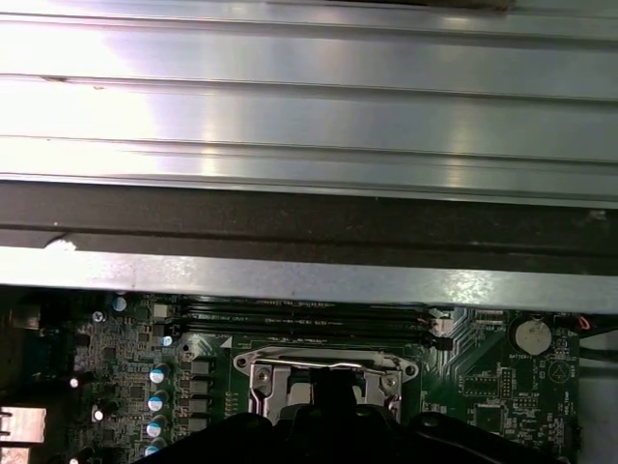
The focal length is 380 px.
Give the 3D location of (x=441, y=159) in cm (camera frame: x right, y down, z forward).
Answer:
(8.5, -4.9, 24.4)

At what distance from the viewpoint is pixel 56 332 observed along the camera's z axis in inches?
8.36

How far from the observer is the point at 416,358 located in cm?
21.3

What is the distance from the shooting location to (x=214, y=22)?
242 millimetres

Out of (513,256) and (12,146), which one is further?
(12,146)

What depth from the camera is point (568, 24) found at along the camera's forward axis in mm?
239

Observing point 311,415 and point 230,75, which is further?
point 230,75

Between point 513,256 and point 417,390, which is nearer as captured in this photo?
point 513,256

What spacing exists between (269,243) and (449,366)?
18.5 cm

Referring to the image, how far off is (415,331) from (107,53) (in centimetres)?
25.6

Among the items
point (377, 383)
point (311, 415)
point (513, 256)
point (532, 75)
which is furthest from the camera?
point (532, 75)

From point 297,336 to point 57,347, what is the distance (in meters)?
0.135

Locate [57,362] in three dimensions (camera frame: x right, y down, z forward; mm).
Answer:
(-140, 70, 211)

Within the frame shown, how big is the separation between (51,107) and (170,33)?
0.091 meters

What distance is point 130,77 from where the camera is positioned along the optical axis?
243 mm

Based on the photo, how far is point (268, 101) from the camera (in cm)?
24.3

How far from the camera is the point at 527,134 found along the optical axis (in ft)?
0.788

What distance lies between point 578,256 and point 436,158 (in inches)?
7.44

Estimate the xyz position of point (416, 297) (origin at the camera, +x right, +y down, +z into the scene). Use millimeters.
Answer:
(19, 11, 67)

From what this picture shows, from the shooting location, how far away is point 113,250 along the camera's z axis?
66 millimetres

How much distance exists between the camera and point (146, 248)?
0.066 m

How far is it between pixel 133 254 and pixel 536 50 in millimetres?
274

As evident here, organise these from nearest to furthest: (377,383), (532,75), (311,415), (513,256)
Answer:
(513,256), (311,415), (377,383), (532,75)
